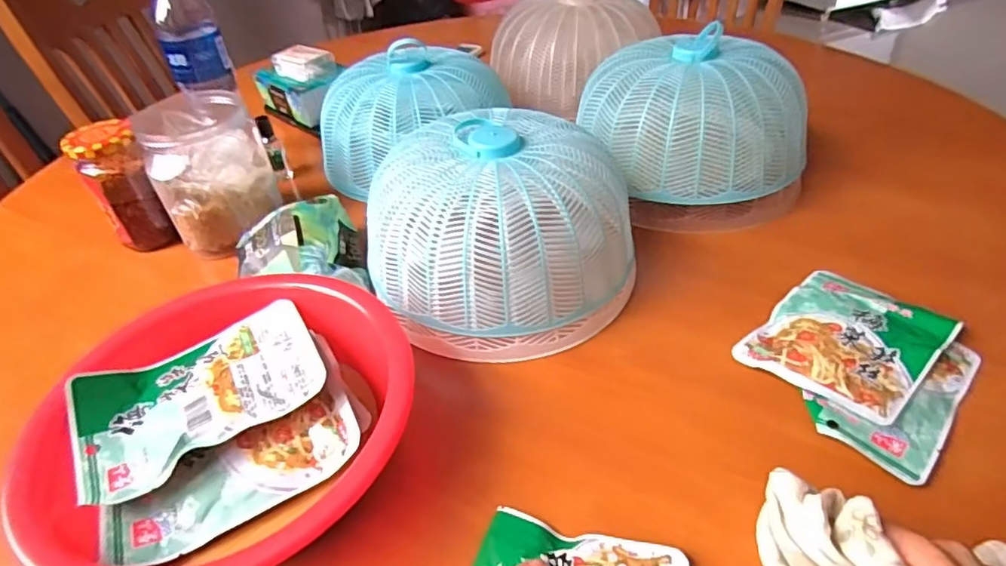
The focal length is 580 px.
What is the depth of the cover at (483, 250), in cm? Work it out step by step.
Edge pixels: (367, 234), (633, 236)
Physical size ≈ 22.5 cm
Size in the image = √((633 - 367)² + (236 - 234)²) = 266 px
Depth = focal length × physical size / size in the image = 580 × 22.5 / 266 = 49.1 cm
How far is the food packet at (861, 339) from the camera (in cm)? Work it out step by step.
Edge pixels: (733, 356), (962, 323)
Physical size ≈ 17.6 cm
Size in the image = √((962 - 733)² + (356 - 323)²) = 231 px
Depth = focal length × physical size / size in the image = 580 × 17.6 / 231 = 44.2 cm
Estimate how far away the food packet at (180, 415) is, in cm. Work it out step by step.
Edge pixels: (71, 450), (321, 358)
Physical size ≈ 17.5 cm
Size in the image = √((321 - 71)² + (450 - 358)²) = 266 px
Depth = focal length × physical size / size in the image = 580 × 17.5 / 266 = 38.2 cm
